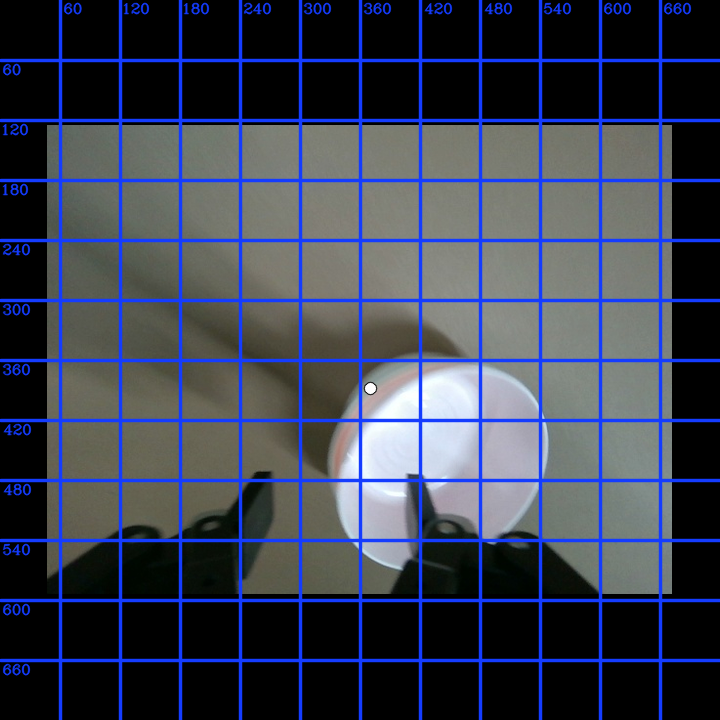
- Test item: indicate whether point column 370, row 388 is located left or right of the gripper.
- Right.
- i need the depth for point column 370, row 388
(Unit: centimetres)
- 20.6 centimetres.
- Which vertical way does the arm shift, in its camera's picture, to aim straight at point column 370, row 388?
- Up.
